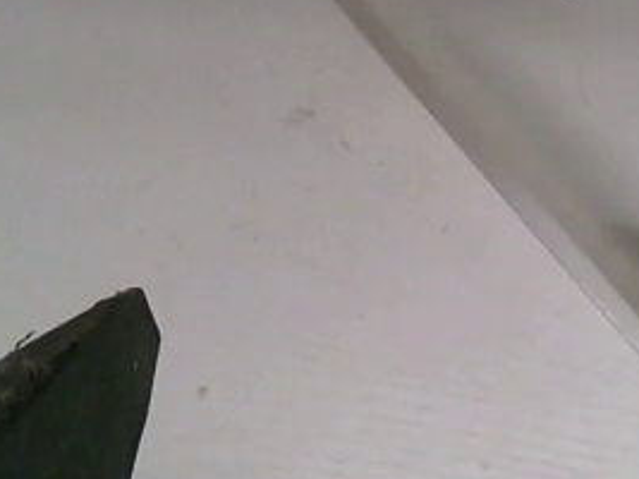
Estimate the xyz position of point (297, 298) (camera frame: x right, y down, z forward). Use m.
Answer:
(-0.006, 0.017, 0.283)

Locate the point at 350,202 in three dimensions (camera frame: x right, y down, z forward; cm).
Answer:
(0.9, -1.1, 27.7)

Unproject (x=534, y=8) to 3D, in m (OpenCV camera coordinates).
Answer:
(0.062, -0.066, 0.262)

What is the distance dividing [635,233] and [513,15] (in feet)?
0.240

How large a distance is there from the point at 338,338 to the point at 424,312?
1.06 inches

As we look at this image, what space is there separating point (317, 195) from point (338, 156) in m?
0.013

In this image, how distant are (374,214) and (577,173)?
0.061 m

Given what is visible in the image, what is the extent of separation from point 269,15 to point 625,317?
0.451 feet

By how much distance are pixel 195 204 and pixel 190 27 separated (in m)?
0.052

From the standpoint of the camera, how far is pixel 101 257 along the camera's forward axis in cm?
28.7

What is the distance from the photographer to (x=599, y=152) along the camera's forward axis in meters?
0.268

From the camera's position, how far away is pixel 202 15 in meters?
0.271

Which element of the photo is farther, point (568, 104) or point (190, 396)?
point (190, 396)

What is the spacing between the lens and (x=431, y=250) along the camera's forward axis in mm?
277

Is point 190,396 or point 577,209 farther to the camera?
point 190,396

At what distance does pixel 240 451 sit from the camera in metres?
0.294

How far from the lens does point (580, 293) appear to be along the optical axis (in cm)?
27.6

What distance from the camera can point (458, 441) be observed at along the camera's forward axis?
287 mm

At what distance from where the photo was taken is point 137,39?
27.4 centimetres

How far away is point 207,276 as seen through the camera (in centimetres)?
28.5
